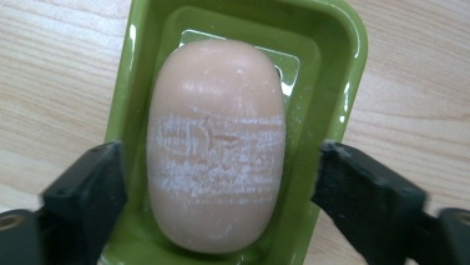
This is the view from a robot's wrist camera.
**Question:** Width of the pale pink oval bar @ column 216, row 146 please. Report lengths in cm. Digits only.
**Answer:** 4.3

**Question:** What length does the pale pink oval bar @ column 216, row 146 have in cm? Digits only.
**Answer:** 6.7

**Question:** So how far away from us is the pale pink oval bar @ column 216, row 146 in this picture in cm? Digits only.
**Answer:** 7.9

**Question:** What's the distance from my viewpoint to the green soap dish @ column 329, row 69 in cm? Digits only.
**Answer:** 11.3

